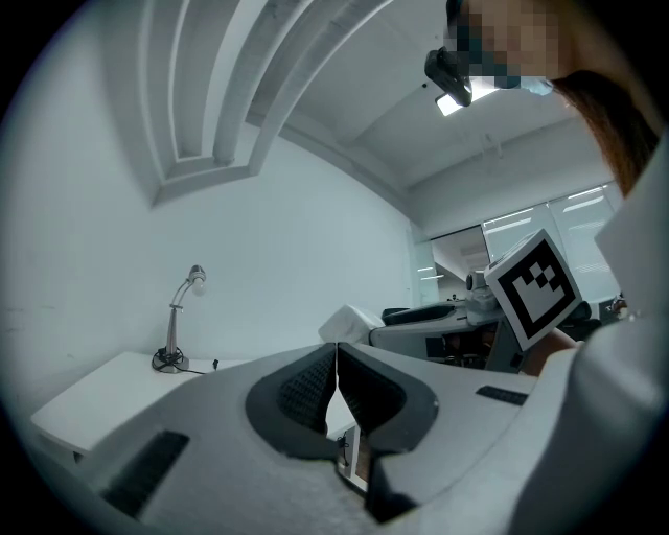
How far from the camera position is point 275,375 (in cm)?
6.1

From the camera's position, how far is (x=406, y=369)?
0.065 meters

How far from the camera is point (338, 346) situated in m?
0.100

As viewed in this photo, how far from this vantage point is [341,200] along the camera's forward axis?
138.5 centimetres

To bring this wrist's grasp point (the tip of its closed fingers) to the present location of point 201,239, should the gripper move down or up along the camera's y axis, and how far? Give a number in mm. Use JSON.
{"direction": "up", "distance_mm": 193}

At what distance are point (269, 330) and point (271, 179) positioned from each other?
3.285 feet

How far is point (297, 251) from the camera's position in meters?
1.016

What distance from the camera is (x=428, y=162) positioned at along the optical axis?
2.320 metres

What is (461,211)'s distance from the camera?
2.177 m

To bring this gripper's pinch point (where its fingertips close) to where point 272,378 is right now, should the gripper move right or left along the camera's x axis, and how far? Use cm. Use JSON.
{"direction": "left", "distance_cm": 3.6}

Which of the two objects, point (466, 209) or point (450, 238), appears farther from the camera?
point (450, 238)

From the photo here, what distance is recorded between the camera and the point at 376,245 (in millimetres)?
1571

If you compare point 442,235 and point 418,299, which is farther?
point 442,235

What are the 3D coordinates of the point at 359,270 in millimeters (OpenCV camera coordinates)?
(200, 31, 1336)

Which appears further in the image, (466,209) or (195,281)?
(466,209)

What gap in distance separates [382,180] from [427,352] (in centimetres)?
269.2

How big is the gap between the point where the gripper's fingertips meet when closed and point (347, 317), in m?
0.080

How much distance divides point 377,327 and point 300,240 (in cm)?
95.0

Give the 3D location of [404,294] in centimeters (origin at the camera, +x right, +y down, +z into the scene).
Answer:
(79.1, 32.0, 172.9)

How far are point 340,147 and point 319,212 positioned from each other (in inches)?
52.38

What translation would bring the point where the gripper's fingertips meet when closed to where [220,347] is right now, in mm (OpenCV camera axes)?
(-581, 349, 521)

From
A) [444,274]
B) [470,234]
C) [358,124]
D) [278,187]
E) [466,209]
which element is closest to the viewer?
[278,187]

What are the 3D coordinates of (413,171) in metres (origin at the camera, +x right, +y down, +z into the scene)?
(1.474, -1.800, 2.558)

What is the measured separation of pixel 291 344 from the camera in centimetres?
85.9

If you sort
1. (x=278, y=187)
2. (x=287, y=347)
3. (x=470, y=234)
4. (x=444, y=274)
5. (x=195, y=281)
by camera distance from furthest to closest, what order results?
(x=444, y=274) > (x=470, y=234) > (x=278, y=187) > (x=287, y=347) > (x=195, y=281)

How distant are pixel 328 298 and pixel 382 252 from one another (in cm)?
82.7

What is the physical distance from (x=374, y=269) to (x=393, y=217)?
2.953ft
